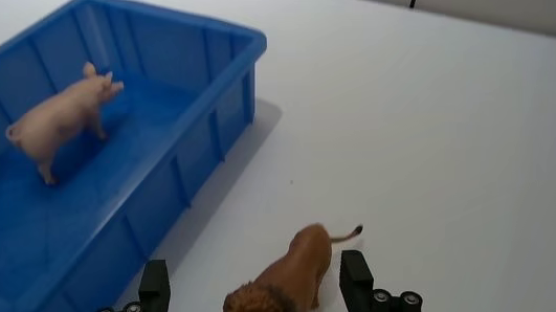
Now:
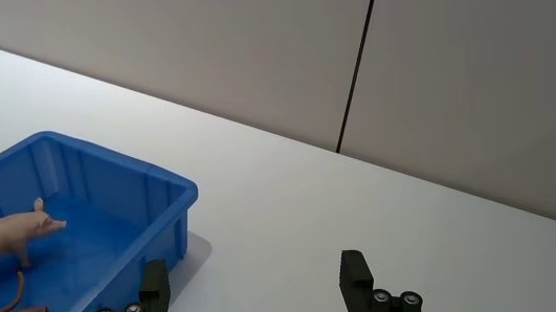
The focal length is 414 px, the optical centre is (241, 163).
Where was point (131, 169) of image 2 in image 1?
[187, 24]
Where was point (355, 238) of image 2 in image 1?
[442, 94]
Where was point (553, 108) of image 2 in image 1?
out of view
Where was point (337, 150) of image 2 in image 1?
[411, 5]
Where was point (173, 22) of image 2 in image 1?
out of view
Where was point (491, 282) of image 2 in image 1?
out of view
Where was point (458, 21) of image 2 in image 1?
out of view
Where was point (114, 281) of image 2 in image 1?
[187, 132]
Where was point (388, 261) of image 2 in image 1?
[483, 116]
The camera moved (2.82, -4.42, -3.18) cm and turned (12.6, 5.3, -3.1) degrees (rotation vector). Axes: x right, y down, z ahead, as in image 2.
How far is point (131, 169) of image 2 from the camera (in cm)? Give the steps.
Match in image 1: (187, 24)
Lens distortion: small
Corrected for the turn = (187, 24) rotated by (-12.6, -5.3, 3.1) degrees = (156, 115)
Parallax in y = 115 - 169 = -54 px
Pixels from centre = 115 - 163 = -48 px
Depth = (focal length * move down - pixels from centre * move ahead) / parallax = (414 * (-4.42) - (-48) * (-3.18)) / (-54) = (-1829.88 - 152.64) / (-54) = -1982.52 / (-54) = 36.7 cm
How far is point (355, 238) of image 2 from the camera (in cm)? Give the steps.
Match in image 1: (442, 94)
Lens distortion: small
Corrected for the turn = (442, 94) rotated by (-12.6, -5.3, 3.1) degrees = (396, 196)
Parallax in y = 196 - 238 = -42 px
Pixels from centre = 196 - 163 = 33 px
Depth = (focal length * move down - pixels from centre * move ahead) / parallax = (414 * (-4.42) - 33 * (-3.18)) / (-42) = (-1829.88 - (-104.94)) / (-42) = -1724.94 / (-42) = 41.1 cm
